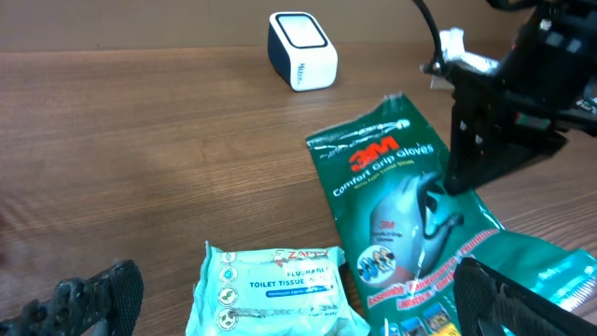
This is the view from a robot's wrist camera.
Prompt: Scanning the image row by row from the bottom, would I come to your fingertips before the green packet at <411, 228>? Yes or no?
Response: yes

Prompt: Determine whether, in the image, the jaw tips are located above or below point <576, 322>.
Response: above

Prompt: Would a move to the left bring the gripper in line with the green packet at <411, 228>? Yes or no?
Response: no

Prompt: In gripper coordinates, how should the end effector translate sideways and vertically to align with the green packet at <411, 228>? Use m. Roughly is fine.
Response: right by 0.10m / down by 0.09m

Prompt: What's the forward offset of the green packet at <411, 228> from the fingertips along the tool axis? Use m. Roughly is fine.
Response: approximately 0.14m

